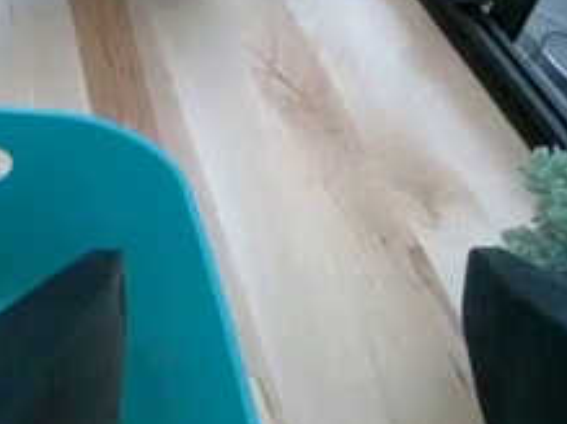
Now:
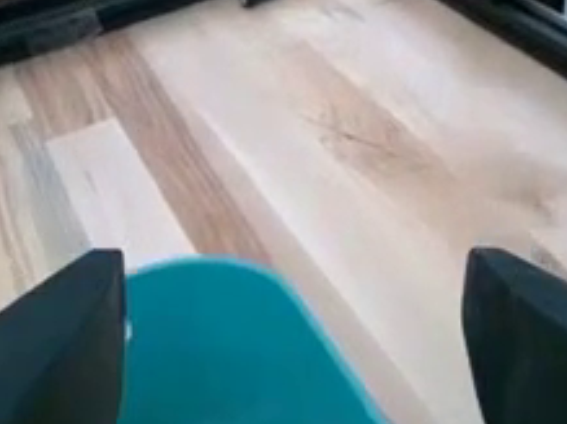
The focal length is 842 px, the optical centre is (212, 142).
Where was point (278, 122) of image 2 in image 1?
[217, 37]
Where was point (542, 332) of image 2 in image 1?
on the gripper
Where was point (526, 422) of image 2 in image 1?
on the gripper
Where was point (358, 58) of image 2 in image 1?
[314, 8]
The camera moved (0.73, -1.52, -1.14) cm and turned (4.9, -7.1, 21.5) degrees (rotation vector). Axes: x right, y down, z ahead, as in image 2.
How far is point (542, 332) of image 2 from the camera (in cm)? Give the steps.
In image 1: it moves with the camera, so can't triangulate
Depth ≈ 8.3 cm
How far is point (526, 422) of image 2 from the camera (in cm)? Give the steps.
In image 1: it moves with the camera, so can't triangulate
Depth ≈ 8.7 cm
